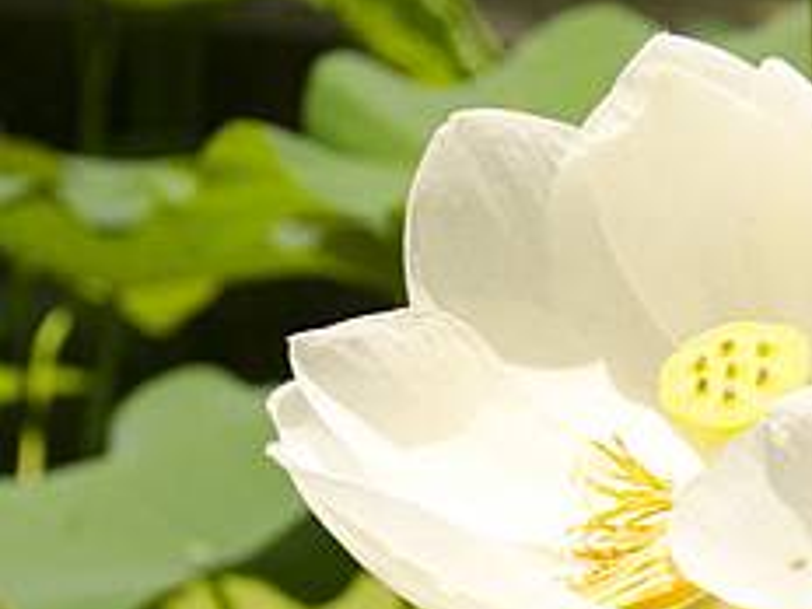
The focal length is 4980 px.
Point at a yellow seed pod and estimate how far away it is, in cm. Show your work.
Location: (733, 376)
Edges: (663, 407), (806, 341)
Size in pixels = √((806 - 663)² + (407 - 341)²) = 157 px
Actual size ≈ 3.0 cm
Depth = focal length · actual size / size in pixels = 4980 · 3.0 / 157 = 95.2 cm
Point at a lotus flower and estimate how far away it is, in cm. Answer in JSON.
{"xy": [687, 414], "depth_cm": 95.1}
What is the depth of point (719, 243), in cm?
98.8
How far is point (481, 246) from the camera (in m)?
1.012
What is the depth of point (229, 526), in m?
1.772
